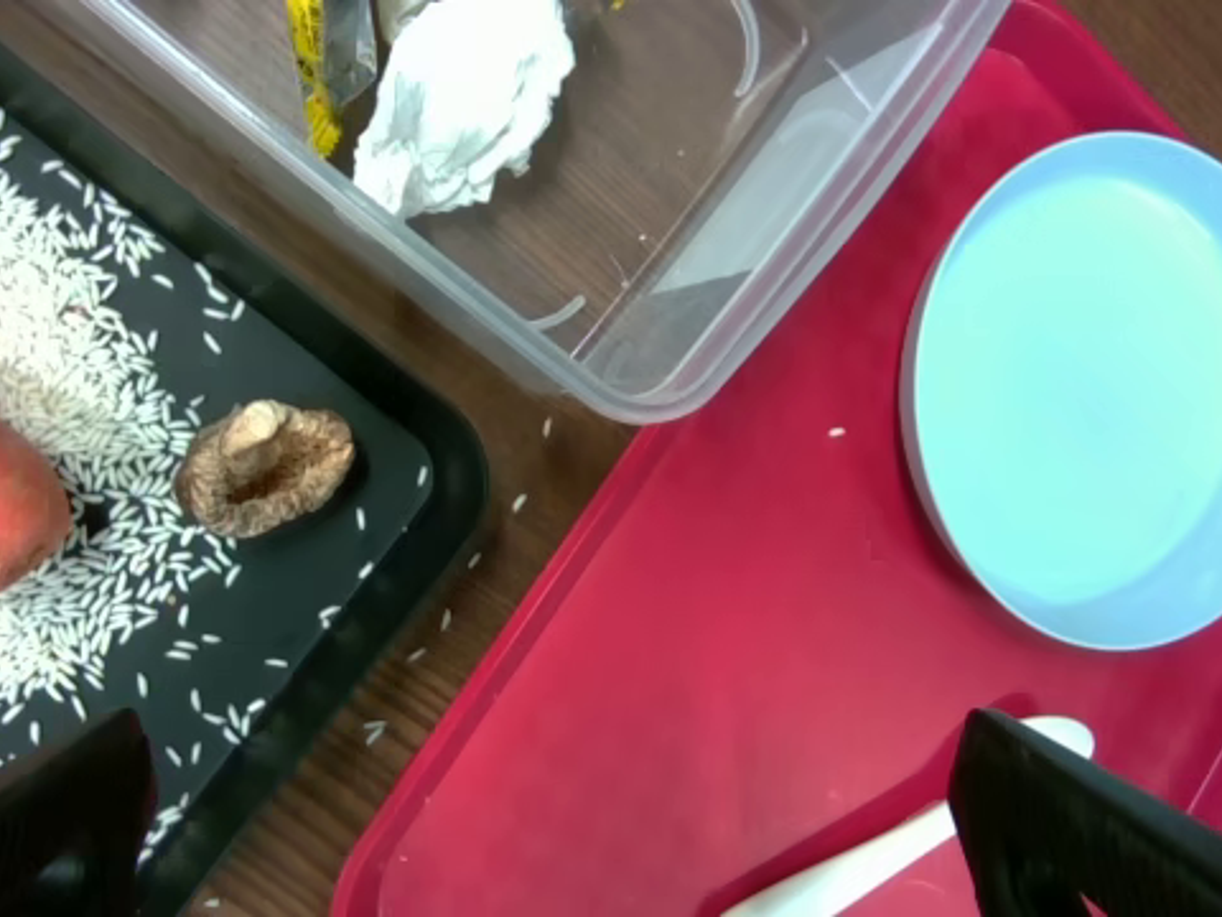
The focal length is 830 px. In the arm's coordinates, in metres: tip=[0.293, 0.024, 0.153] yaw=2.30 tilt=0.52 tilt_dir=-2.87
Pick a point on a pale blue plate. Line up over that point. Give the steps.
Pale blue plate: pixel (1113, 373)
Going straight down, the gripper lands at: (426, 575)
Error right in the image ≈ 0.261 m
Error up in the image ≈ 0.070 m
Image right, in the arm's axes = (cos(yaw), sin(yaw)) = (cos(2.30), sin(2.30)) = (-0.666, 0.746)
Image up, in the arm's axes = (-sin(yaw), cos(yaw)) = (-0.746, -0.666)
Move = error right · image right + error up · image up = 0.261 · (-0.666, 0.746) + 0.070 · (-0.746, -0.666) = (-0.226, 0.148) m
New position = tip + move = (0.293, 0.024) + (-0.226, 0.148) = (0.067, 0.172) m
Distance to move = √((-0.226)² + 0.148²) = 0.270 m
Lined up already (within 0.02 m)? 0.270 ≥ 0.02, so no
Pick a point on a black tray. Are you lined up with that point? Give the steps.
Black tray: pixel (294, 355)
Going straight down, the gripper lands at: (426, 575)
Error right in the image ≈ -0.039 m
Error up in the image ≈ 0.064 m
Image right, in the arm's axes = (cos(yaw), sin(yaw)) = (cos(2.30), sin(2.30)) = (-0.666, 0.746)
Image up, in the arm's axes = (-sin(yaw), cos(yaw)) = (-0.746, -0.666)
Move = error right · image right + error up · image up = -0.039 · (-0.666, 0.746) + 0.064 · (-0.746, -0.666) = (-0.022, -0.072) m
New position = tip + move = (0.293, 0.024) + (-0.022, -0.072) = (0.271, -0.048) m
Distance to move = √((-0.022)² + (-0.072)²) = 0.075 m
Lined up (within 0.02 m)? 0.075 ≥ 0.02, so no
